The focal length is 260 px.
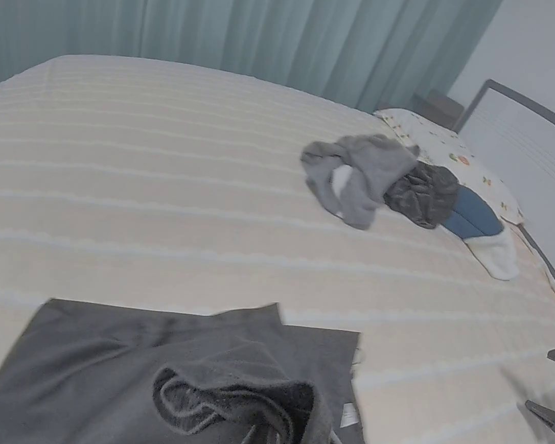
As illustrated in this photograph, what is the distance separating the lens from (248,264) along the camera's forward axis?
0.990 ft

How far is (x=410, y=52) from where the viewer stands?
4.325 feet

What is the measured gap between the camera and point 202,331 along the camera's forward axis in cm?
21.4

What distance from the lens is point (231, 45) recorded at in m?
1.271

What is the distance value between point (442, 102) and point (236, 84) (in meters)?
1.154

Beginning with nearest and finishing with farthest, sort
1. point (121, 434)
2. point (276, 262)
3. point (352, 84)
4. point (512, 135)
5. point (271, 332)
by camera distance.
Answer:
1. point (121, 434)
2. point (271, 332)
3. point (276, 262)
4. point (512, 135)
5. point (352, 84)

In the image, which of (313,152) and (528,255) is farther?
(528,255)

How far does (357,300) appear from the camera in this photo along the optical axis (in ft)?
1.000

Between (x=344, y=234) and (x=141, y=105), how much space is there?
55.3cm

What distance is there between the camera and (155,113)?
1.862ft

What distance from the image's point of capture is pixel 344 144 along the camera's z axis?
0.543m

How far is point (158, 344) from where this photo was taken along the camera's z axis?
7.47 inches

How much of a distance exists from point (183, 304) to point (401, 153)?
16.85 inches

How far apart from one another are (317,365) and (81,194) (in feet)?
1.189

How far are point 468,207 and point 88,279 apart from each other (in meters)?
0.680

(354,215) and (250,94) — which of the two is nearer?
(354,215)

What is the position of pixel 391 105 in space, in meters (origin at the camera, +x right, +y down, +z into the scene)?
(0.683, -0.747, 1.552)

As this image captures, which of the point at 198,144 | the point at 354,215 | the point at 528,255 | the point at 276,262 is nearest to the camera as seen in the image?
the point at 276,262

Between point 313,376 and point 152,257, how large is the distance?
20.6 centimetres

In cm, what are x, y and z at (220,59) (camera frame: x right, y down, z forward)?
(-29.6, -85.7, 131.0)

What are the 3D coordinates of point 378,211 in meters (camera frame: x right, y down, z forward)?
(0.192, -0.024, 0.494)

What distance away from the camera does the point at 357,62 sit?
4.379ft
